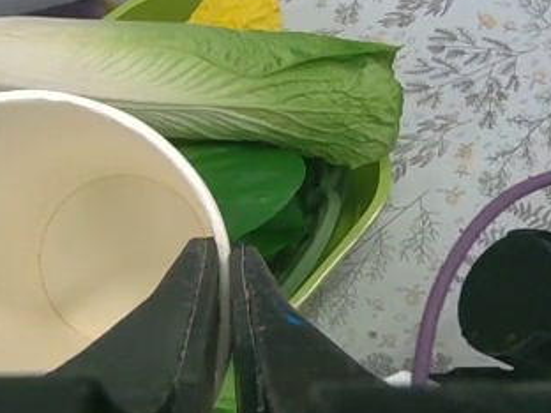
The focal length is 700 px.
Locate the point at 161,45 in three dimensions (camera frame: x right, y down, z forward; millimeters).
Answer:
(-75, -106, 447)

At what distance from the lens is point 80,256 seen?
0.642ft

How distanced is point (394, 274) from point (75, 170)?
0.403m

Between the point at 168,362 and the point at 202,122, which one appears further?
the point at 202,122

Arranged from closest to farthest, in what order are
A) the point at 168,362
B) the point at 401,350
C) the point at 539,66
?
the point at 168,362 → the point at 401,350 → the point at 539,66

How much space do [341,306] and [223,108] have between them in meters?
0.191

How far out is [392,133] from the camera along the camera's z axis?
45.9cm

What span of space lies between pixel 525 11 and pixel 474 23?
0.046m

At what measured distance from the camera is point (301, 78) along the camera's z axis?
1.468 feet

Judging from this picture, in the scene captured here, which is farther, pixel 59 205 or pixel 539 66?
pixel 539 66

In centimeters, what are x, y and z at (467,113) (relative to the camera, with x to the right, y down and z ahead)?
(16.0, -7.8, 58.9)

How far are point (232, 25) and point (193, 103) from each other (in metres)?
0.094

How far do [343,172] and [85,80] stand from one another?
21.4 centimetres

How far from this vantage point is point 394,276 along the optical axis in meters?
0.549

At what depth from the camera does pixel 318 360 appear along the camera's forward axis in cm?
8.5

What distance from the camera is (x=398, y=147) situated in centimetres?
58.4

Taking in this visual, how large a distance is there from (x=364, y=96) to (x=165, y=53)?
5.20 inches

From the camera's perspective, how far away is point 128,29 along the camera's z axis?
1.494 feet

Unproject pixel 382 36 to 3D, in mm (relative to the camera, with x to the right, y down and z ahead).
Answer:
(95, -153, 620)

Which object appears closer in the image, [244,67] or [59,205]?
[59,205]

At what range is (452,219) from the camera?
0.560 m

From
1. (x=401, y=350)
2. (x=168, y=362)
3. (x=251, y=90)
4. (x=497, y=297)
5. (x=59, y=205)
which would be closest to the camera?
(x=168, y=362)

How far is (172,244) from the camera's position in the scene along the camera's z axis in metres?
0.190
